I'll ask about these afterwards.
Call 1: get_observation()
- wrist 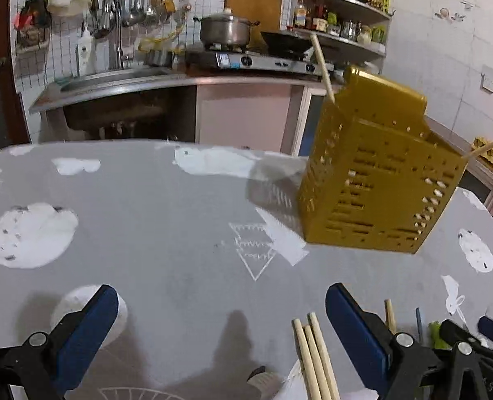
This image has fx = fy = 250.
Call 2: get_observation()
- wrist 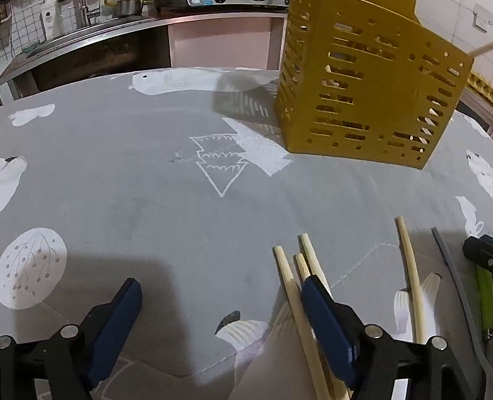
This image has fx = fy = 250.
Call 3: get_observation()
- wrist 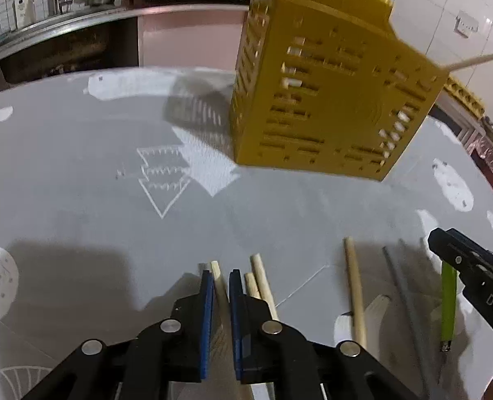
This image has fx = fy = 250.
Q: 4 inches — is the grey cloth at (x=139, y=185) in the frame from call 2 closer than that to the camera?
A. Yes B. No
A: B.
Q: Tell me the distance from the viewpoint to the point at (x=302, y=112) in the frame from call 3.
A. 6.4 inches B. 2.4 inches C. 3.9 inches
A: A.
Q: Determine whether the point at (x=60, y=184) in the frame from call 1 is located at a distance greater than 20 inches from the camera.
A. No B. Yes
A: A.
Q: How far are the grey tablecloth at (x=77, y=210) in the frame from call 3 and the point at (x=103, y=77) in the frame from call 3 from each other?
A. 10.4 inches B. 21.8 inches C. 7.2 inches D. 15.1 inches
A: C.
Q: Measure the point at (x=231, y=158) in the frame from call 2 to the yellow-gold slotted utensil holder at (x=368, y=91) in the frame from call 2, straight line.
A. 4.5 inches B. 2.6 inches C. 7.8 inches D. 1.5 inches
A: A.
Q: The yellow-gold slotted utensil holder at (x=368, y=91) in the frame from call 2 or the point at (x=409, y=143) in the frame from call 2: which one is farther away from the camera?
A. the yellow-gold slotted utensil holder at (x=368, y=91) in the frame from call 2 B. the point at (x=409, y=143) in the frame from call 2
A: B.
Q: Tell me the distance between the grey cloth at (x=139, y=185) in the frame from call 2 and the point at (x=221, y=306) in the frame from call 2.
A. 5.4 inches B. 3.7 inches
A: B.
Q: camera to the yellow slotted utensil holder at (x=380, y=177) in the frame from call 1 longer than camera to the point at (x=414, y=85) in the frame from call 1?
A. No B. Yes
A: A.
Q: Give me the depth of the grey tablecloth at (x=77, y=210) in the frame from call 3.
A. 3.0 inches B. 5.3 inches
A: B.
